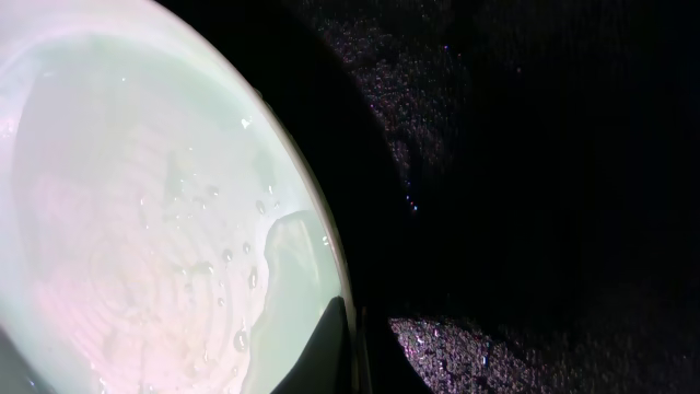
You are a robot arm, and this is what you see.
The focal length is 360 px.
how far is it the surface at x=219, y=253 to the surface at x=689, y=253 117 millimetres.
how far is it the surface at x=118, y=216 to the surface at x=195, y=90 56 millimetres.
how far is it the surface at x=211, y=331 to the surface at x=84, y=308 62 millimetres.
